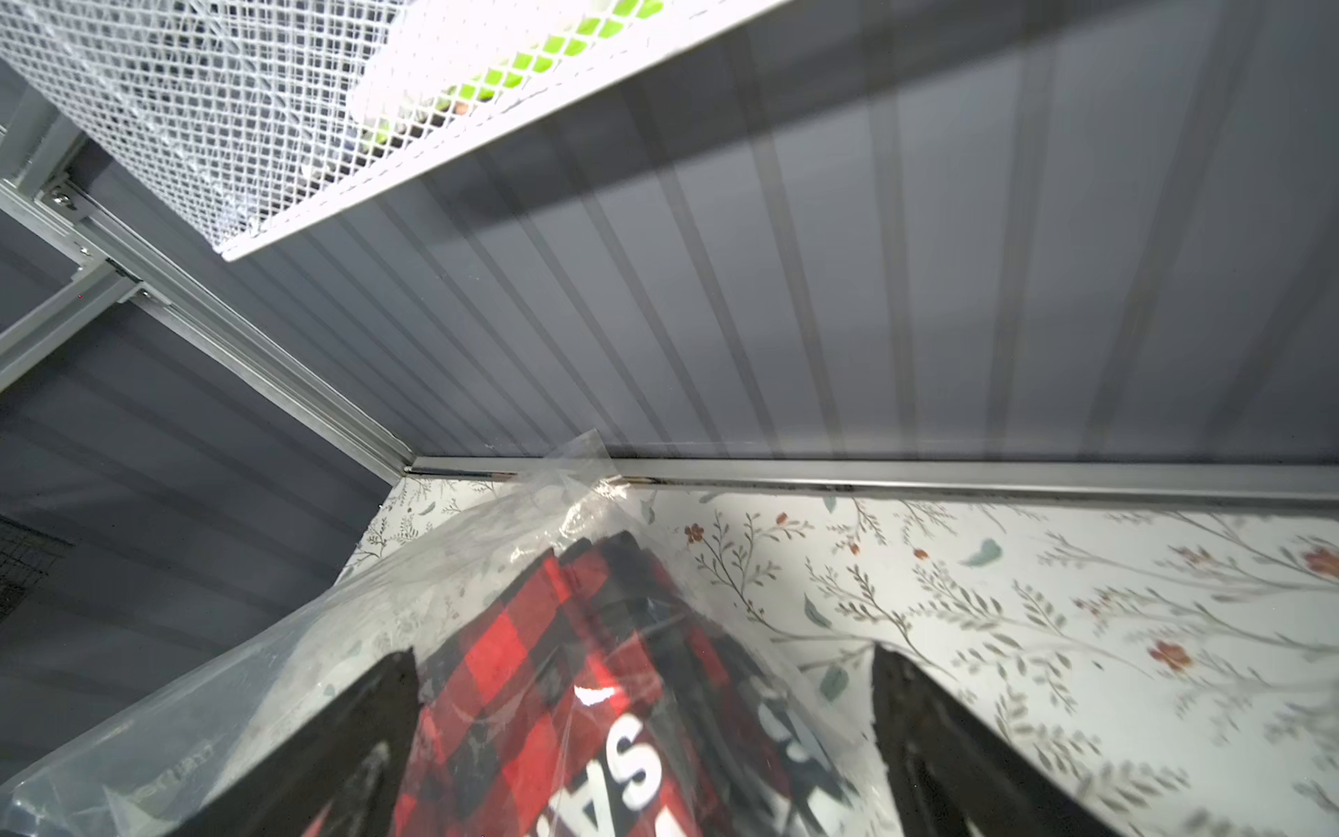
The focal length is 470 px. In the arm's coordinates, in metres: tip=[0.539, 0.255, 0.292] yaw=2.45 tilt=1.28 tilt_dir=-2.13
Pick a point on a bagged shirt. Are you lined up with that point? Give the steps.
Bagged shirt: at (551, 689)
Going straight down, the gripper lands at: (828, 822)
Error right in the image ≈ -0.133 m
Error up in the image ≈ 0.056 m
Image right, in the arm's axes = (cos(yaw), sin(yaw)) = (cos(2.45), sin(2.45)) = (-0.770, 0.638)
Image up, in the arm's axes = (-sin(yaw), cos(yaw)) = (-0.638, -0.770)
Move = error right · image right + error up · image up = -0.133 · (-0.770, 0.638) + 0.056 · (-0.638, -0.770) = (0.067, -0.128) m
Goal = tip + move = (0.539, 0.255) + (0.067, -0.128) = (0.606, 0.127) m
Distance to move = √(0.067² + (-0.128)²) = 0.144 m
Lined up (within 0.02 m)? 0.144 ≥ 0.02, so no
